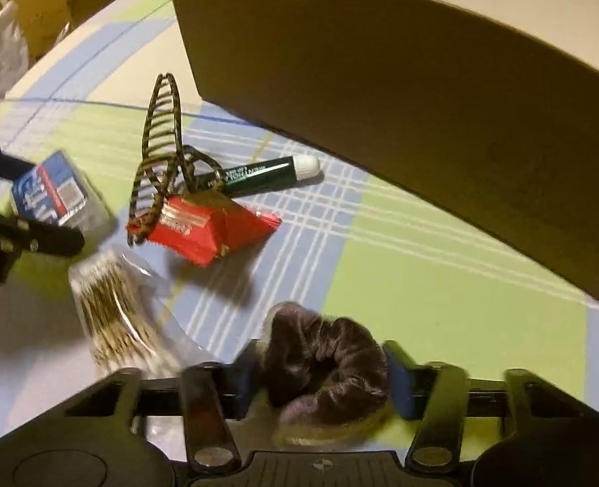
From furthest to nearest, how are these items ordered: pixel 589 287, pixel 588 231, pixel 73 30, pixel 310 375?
pixel 73 30 > pixel 589 287 > pixel 588 231 > pixel 310 375

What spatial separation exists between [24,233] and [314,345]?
0.497 ft

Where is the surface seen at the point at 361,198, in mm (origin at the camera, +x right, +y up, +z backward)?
(36, 26, -211)

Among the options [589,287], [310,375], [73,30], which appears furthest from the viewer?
[73,30]

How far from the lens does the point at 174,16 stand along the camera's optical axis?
0.375 metres

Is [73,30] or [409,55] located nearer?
[409,55]

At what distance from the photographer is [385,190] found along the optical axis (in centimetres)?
21.3

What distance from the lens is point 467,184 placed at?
7.00 inches

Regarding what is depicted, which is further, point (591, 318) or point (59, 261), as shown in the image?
point (59, 261)

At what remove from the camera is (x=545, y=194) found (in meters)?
0.146

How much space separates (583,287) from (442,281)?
89 millimetres

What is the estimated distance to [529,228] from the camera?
0.548 ft

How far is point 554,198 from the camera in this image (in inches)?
5.65

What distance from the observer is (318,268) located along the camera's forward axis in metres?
0.189

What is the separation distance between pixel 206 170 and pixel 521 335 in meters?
0.209

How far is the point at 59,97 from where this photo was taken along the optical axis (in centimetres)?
31.3

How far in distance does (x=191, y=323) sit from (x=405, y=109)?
14.9cm

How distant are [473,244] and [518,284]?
0.111ft

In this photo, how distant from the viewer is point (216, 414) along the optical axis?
0.071 m

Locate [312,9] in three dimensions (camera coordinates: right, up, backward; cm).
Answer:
(0.5, 11.2, -15.3)

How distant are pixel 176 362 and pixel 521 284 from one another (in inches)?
7.04

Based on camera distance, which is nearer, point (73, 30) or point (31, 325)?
point (31, 325)

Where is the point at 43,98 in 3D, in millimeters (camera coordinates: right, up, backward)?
(-289, 164, -322)
